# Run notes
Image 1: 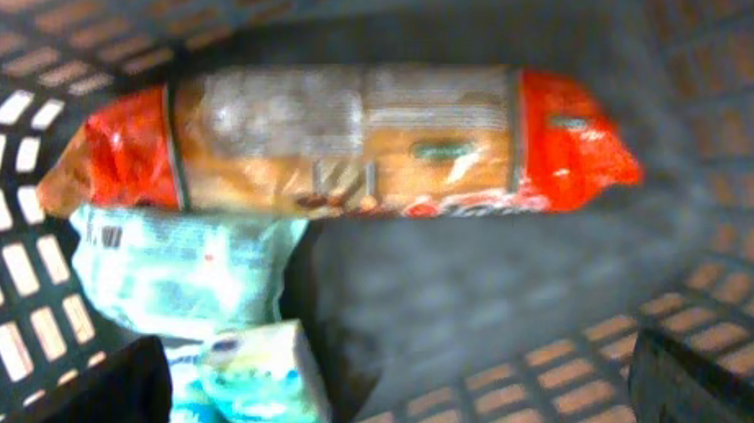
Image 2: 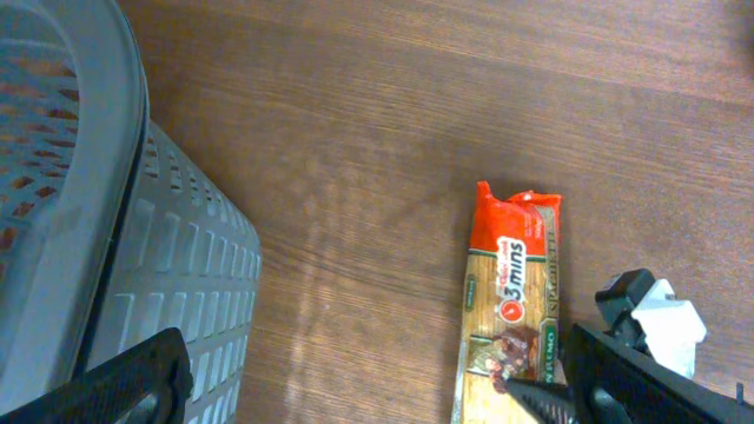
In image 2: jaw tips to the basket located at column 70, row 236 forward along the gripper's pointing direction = 0.029 m
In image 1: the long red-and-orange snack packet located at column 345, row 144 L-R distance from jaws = left: 0.029 m
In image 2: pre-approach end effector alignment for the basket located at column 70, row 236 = left: 0.092 m, up: 0.016 m
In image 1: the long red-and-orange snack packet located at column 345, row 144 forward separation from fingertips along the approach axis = 0.179 m
